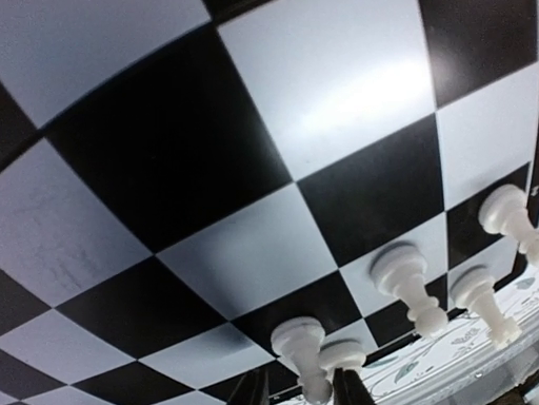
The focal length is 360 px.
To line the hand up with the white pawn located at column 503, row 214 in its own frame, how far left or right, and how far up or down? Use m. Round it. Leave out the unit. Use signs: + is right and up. (0.06, 0.05)
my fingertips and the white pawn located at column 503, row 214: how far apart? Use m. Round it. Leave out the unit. 0.07
